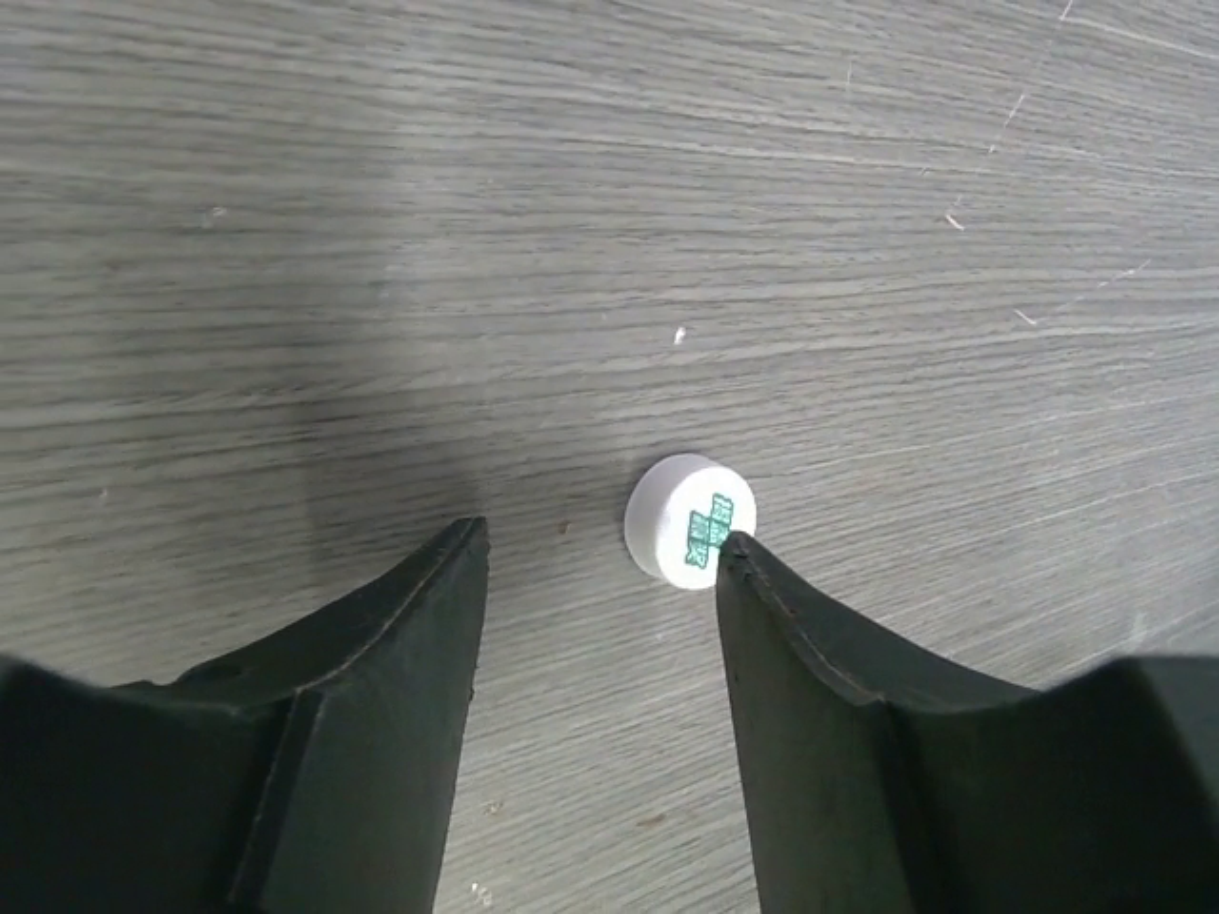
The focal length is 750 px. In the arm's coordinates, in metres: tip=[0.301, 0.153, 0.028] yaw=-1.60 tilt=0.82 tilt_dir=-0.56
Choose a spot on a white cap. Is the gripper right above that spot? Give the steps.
White cap: pixel (682, 509)
Spot straight below the gripper: (564, 525)
Gap right in the picture ≈ 0.023 m
Gap up in the picture ≈ 0.004 m
Picture right, in the arm's axes = (cos(yaw), sin(yaw)) = (cos(-1.60), sin(-1.60)) = (-0.029, -1.000)
Picture up, in the arm's axes = (-sin(yaw), cos(yaw)) = (1.000, -0.029)
Move = gap right × picture right + gap up × picture up = 0.023 × (-0.029, -1.000) + 0.004 × (1.000, -0.029) = (0.003, -0.023) m
New position = tip + move = (0.301, 0.153) + (0.003, -0.023) = (0.304, 0.130) m
Distance to move = √(0.003² + (-0.023)²) = 0.023 m
Lined up (within 0.02 m)? 0.023 ≥ 0.02, so no
